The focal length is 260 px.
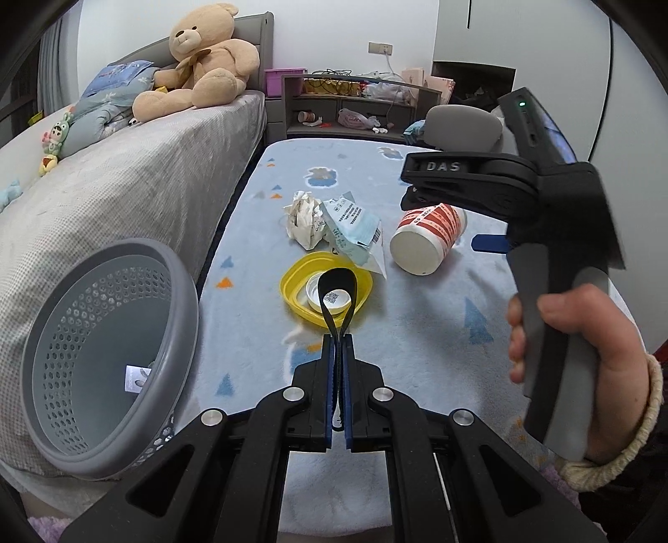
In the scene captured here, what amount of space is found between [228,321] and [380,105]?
1.620 metres

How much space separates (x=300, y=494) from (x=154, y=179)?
0.619 m

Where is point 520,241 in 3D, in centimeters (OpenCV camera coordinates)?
(11.0, -2.6, 12.3)

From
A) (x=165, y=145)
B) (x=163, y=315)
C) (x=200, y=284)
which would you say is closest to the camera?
(x=163, y=315)

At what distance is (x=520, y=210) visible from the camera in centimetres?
10.6

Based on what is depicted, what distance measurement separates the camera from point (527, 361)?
0.101 metres

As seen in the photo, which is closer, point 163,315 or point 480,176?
point 480,176

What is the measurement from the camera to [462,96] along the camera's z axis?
119.0cm

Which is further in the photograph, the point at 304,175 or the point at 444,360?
the point at 304,175

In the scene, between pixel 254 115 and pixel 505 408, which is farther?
pixel 254 115

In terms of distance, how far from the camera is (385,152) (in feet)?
1.717

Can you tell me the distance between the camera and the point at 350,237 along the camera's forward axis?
0.189m

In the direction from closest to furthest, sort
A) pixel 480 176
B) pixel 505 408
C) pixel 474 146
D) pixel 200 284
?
1. pixel 480 176
2. pixel 505 408
3. pixel 200 284
4. pixel 474 146

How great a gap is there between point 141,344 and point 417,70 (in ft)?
5.946

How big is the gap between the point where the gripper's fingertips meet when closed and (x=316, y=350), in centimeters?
6.6

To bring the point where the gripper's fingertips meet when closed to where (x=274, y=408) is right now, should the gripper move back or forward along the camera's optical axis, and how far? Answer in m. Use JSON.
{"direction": "back", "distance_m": 0.061}

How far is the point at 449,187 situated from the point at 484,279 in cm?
16.9

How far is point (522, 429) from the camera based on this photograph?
0.144m

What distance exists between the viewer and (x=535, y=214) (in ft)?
0.324

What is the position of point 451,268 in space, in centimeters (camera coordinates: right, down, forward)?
(13.0, -1.8, 26.8)

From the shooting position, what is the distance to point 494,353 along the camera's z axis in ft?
0.641

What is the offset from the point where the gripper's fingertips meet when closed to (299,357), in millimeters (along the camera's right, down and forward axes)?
(-27, 20, 57)

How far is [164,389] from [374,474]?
0.487ft

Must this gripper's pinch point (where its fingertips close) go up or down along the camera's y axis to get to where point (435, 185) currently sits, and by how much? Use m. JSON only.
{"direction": "up", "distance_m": 0.096}

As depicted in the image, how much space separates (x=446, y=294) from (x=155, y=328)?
1.279 feet

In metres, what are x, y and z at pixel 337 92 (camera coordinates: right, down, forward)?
(0.015, -1.272, 1.347)

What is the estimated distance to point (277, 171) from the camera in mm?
412
